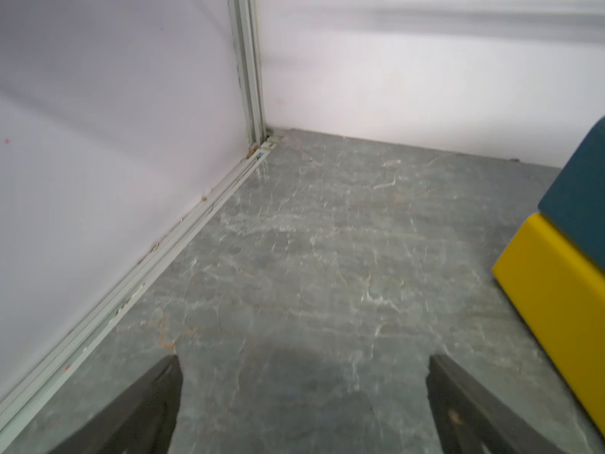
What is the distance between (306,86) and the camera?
453 millimetres

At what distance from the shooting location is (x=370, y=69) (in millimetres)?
410

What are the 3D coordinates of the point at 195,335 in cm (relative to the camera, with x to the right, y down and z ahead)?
(-9.0, 8.5, 21.5)

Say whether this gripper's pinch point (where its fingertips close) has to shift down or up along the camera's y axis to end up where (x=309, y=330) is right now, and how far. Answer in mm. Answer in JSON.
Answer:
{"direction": "down", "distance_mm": 33}

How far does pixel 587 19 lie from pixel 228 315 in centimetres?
53.2

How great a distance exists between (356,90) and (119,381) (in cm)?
46.9

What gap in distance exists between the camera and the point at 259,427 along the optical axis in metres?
0.172

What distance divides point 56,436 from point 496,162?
22.81 inches

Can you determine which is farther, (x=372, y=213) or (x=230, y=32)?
(x=230, y=32)

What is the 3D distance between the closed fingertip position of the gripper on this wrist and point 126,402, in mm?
54

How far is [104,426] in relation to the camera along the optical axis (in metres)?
0.063

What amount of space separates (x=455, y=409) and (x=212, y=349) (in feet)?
0.592

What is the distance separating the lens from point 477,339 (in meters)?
0.213

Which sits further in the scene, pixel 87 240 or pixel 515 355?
pixel 87 240

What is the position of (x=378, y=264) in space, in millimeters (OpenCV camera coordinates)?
(79, 36, 265)

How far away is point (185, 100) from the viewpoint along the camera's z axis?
334mm

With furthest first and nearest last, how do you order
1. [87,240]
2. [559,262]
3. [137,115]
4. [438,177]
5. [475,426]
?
[438,177] → [137,115] → [87,240] → [559,262] → [475,426]

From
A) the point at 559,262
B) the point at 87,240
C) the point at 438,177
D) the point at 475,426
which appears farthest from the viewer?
the point at 438,177

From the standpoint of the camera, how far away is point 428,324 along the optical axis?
0.725 ft

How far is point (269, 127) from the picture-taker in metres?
0.519

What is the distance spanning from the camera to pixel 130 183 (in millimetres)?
282

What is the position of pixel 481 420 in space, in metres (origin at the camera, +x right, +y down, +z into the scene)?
(0.047, 0.047, 0.068)

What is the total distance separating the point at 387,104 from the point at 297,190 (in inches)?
8.87

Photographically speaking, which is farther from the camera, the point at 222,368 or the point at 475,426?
the point at 222,368

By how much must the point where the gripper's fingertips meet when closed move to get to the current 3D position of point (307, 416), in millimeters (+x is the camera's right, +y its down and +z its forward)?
(4, 73, 80)

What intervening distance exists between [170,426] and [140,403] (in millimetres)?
23

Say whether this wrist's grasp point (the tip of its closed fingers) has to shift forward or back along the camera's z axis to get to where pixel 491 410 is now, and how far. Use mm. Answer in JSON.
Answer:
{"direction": "back", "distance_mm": 29}
